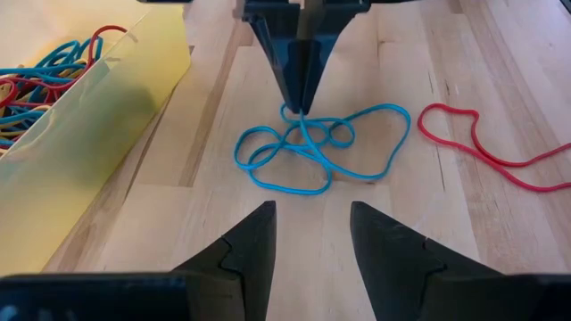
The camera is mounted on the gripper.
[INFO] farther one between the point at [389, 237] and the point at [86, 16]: The point at [86, 16]
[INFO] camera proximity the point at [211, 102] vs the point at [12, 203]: The point at [12, 203]
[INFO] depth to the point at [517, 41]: 10.2 inches
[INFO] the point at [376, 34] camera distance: 10.9 inches
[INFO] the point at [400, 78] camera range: 9.5 inches
